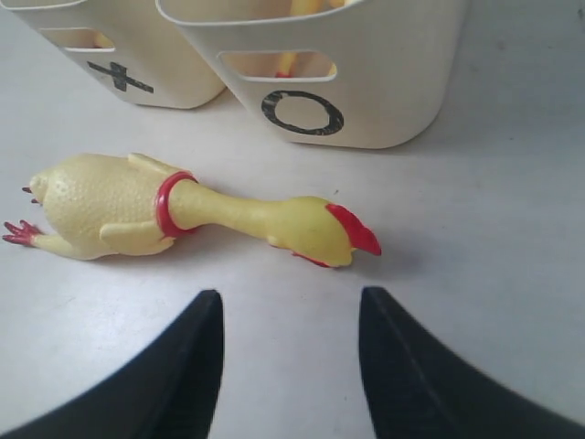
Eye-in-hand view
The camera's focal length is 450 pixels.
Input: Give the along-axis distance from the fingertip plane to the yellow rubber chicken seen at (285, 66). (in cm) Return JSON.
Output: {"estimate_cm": 29.2}
